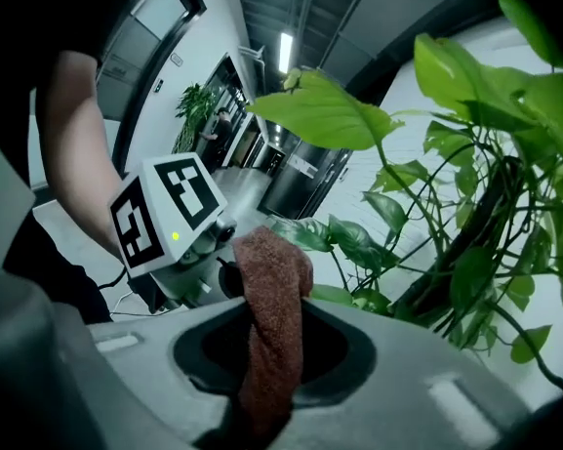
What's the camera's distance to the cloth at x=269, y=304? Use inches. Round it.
I'd say 3 inches.

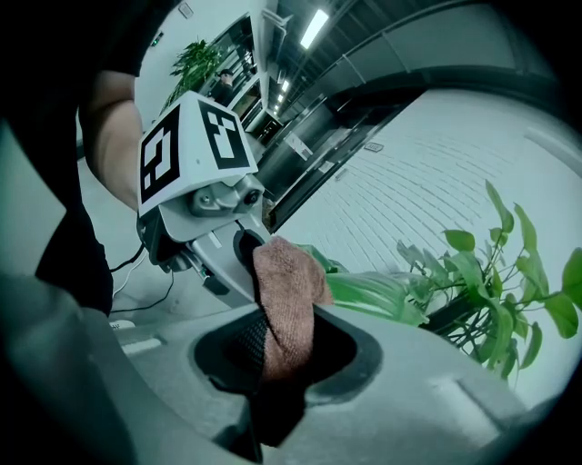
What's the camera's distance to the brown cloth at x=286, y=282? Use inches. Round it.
I'd say 3 inches.

